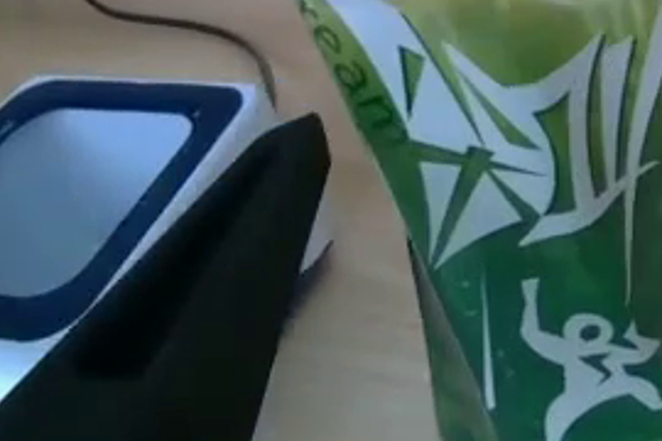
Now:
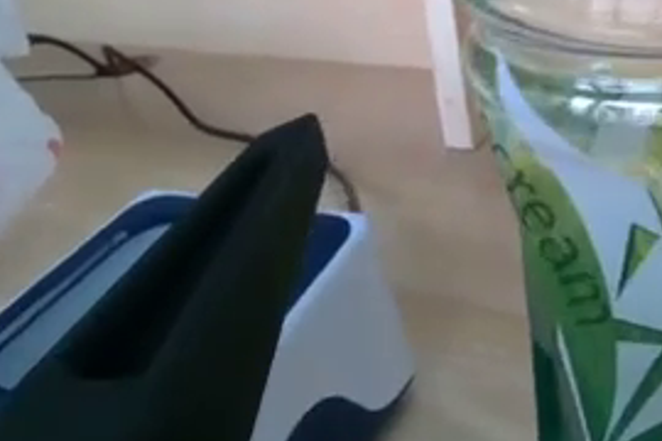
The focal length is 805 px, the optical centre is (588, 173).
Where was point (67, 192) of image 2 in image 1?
out of view
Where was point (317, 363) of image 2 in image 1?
hidden
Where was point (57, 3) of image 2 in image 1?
out of view
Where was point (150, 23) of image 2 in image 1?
out of view
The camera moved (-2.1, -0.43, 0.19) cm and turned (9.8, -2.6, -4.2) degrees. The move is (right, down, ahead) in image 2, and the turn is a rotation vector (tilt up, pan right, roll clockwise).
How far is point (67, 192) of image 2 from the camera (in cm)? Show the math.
In image 1: out of view, so can't triangulate
Estimated depth ≈ 43.1 cm
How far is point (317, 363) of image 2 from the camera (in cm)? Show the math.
In image 1: hidden, so can't triangulate
Estimated depth ≈ 22.2 cm
